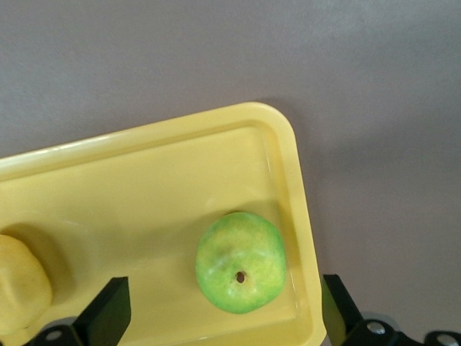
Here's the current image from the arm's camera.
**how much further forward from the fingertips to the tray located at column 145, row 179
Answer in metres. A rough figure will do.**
0.14 m more.

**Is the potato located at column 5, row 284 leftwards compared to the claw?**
yep

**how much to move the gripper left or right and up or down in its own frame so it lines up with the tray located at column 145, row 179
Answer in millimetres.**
To line the gripper up with the tray located at column 145, row 179 in its own frame, it should move 82 mm to the left and 28 mm up.

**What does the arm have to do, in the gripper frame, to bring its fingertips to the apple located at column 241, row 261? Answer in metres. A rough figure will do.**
In the end effector's own frame, reaching the apple located at column 241, row 261 takes a move of 0.01 m to the right, 0.03 m down and 0.09 m forward.

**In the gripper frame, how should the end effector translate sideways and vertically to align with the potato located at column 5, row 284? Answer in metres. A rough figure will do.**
To center the potato located at column 5, row 284 on the tool axis, the gripper moves 0.19 m to the left and 0.05 m down.

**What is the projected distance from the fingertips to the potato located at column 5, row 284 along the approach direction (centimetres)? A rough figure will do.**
Approximately 10 cm.

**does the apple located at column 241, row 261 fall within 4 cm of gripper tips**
nope

